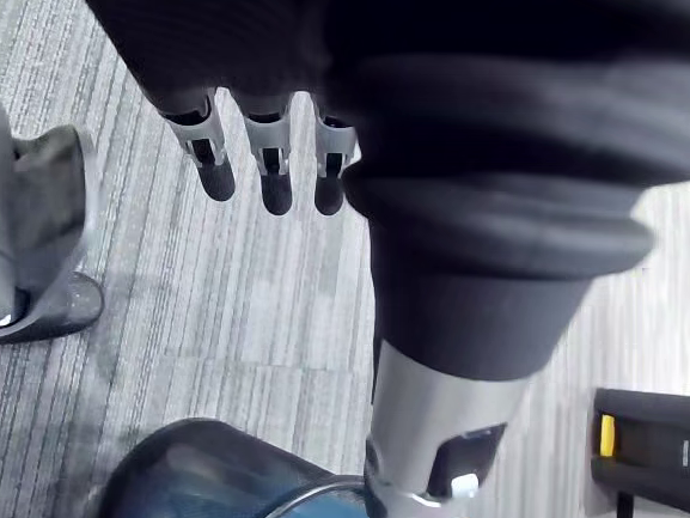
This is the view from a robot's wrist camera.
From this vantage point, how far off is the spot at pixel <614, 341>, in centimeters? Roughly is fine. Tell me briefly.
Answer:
Roughly 124cm from the viewpoint.
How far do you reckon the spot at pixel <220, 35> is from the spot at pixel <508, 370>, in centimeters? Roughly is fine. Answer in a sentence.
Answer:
I get 8cm.
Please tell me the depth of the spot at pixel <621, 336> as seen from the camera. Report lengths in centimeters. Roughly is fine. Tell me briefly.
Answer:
Estimated at 125cm.
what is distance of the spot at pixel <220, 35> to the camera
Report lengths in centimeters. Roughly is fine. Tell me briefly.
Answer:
About 6cm.
